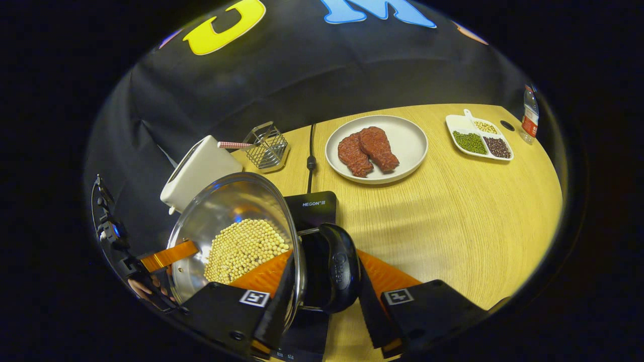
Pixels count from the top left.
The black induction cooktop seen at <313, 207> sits 0.21 m from the camera.
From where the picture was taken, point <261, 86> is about 0.36 m away.
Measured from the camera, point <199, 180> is 0.29 m away.
